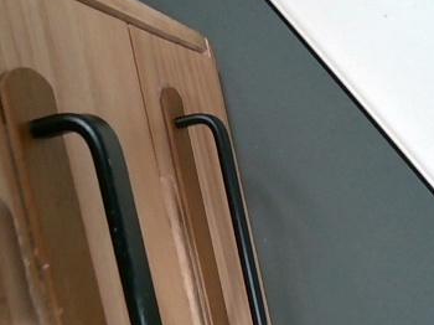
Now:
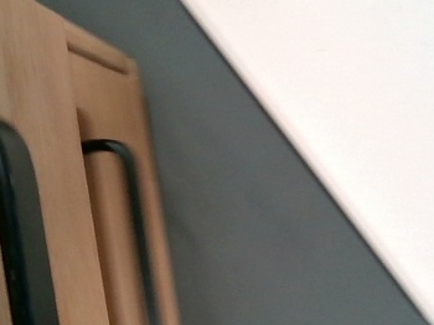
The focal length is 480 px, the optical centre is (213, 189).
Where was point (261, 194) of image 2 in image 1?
[333, 155]
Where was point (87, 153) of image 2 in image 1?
[183, 127]
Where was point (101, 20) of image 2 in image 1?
[175, 3]
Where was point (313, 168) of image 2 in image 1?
[382, 128]
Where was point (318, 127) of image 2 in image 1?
[386, 89]
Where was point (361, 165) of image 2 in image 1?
[429, 122]
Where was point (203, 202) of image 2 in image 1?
[280, 166]
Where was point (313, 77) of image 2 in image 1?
[379, 42]
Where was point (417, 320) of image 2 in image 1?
out of view
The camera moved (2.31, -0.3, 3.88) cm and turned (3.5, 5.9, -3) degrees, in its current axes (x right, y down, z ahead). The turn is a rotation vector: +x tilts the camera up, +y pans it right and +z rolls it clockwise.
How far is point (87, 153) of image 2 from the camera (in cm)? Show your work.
Same point in image 1: (183, 127)
Lens distortion: small
Without the rotation = (183, 127) rotated by (-3.5, -5.9, 3) degrees = (136, 153)
Disparity in x = 136 - 87 = 49 px
Pixels from centre = 136 - 213 = -77 px
Depth = (focal length * move right - pixels from centre * move ahead) / disparity = (480 * 2.31 - (-77) * 3.88) / 49 = (1108.8 - (-298.76)) / 49 = 1407.56 / 49 = 28.7 cm
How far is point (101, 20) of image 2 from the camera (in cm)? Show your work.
Same point in image 1: (175, 3)
Lens distortion: small
Without the rotation = (175, 3) rotated by (-3.5, -5.9, 3) degrees = (135, 31)
Disparity in x = 135 - 101 = 34 px
Pixels from centre = 135 - 213 = -78 px
Depth = (focal length * move right - pixels from centre * move ahead) / disparity = (480 * 2.31 - (-78) * 3.88) / 34 = (1108.8 - (-302.64)) / 34 = 1411.44 / 34 = 41.5 cm
